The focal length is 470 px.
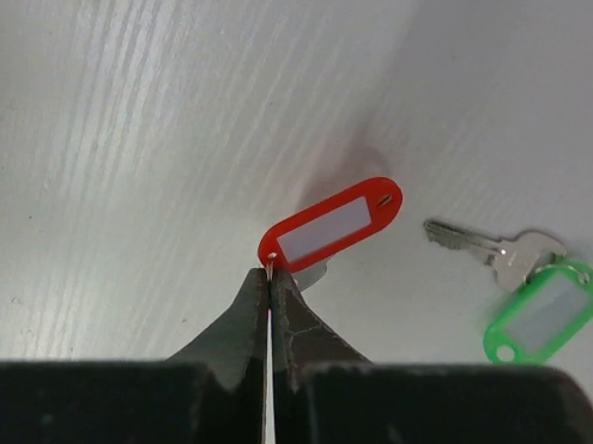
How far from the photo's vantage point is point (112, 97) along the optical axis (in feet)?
0.492

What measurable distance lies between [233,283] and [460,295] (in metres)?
0.087

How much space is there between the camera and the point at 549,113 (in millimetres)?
151

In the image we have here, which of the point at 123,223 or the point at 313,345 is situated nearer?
the point at 313,345

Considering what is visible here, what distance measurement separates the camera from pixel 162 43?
14.3 centimetres

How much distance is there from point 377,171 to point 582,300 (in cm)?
8.6

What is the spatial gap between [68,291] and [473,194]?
0.158 metres

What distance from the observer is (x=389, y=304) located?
0.184 metres

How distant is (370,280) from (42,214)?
12.5cm

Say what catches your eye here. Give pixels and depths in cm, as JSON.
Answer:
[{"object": "bench", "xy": [109, 175], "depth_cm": 16.1}, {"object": "red-tagged key", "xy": [334, 226], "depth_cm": 14.4}]

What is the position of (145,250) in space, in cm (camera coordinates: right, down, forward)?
(-5.7, 1.1, 17.4)

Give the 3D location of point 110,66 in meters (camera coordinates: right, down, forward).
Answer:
(-0.059, -0.050, 0.146)

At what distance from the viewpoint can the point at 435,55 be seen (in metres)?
0.144

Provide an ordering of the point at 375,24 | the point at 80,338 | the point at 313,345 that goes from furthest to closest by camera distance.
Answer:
the point at 80,338 → the point at 375,24 → the point at 313,345

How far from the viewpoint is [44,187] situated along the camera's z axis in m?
0.164

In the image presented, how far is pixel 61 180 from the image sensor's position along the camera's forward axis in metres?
0.162

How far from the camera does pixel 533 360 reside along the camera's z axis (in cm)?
17.5

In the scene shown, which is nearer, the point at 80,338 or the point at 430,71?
the point at 430,71
